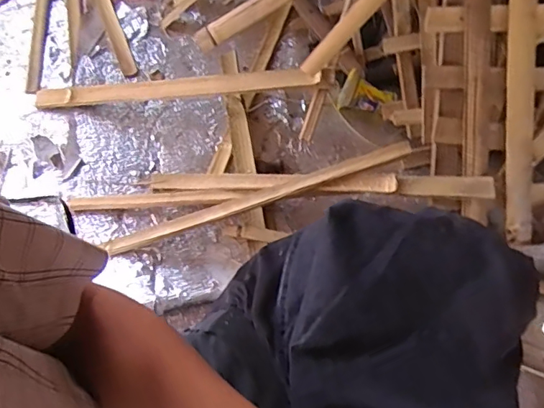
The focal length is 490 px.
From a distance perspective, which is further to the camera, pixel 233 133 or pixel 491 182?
pixel 233 133

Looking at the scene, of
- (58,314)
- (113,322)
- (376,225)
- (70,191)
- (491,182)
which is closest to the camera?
(58,314)

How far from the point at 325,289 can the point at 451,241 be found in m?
0.141

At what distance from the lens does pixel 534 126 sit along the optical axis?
720 mm

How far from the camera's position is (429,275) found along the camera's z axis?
19.72 inches

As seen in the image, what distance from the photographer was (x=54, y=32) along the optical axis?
0.910 m

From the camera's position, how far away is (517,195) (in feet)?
2.325

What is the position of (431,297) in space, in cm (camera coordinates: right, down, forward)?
(15.7, 9.2, 49.4)

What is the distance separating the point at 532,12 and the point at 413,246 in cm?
41.5

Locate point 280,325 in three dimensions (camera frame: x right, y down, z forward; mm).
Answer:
(9, 132, 535)

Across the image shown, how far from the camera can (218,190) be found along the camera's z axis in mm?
772

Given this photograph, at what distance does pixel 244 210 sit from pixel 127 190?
0.204 meters

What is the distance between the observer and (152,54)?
903 millimetres

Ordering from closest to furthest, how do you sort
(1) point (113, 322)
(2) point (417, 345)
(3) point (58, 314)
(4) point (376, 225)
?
(3) point (58, 314) < (1) point (113, 322) < (2) point (417, 345) < (4) point (376, 225)

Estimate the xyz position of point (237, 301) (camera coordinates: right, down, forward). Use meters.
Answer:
(-0.042, 0.117, 0.587)

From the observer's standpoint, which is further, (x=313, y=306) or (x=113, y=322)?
(x=313, y=306)

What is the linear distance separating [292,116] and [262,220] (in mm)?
205

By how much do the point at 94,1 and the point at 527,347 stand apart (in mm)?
918

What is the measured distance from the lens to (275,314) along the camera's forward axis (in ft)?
1.772

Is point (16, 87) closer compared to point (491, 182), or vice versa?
point (491, 182)

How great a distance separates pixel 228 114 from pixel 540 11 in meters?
0.479

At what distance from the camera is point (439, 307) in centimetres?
49.1

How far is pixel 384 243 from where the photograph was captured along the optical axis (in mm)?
518
